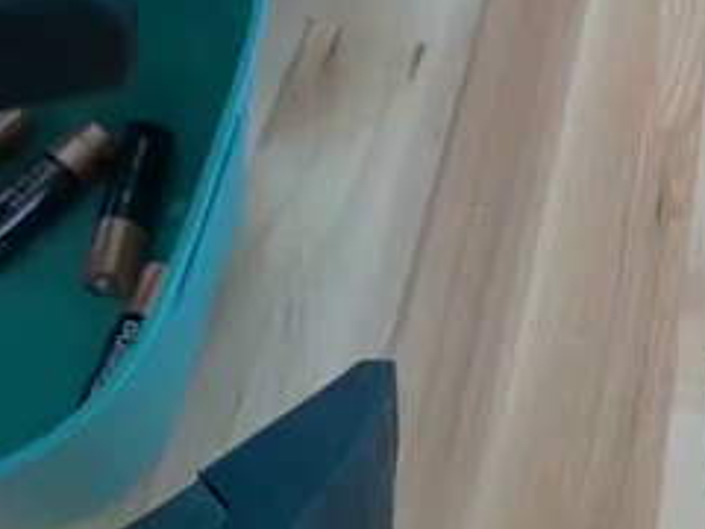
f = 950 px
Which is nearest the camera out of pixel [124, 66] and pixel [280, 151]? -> Pixel [124, 66], it seems.
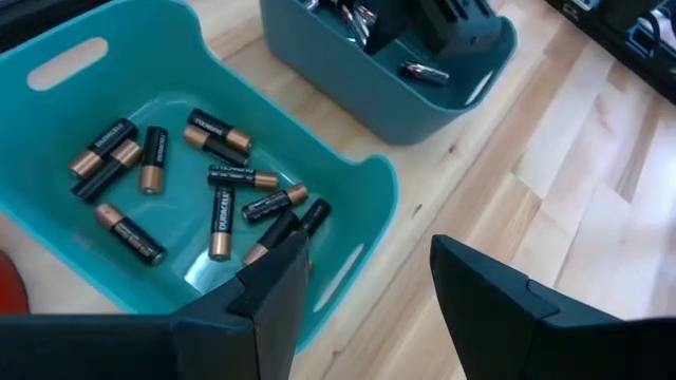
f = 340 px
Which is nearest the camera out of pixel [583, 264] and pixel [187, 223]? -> Pixel [187, 223], it seems.
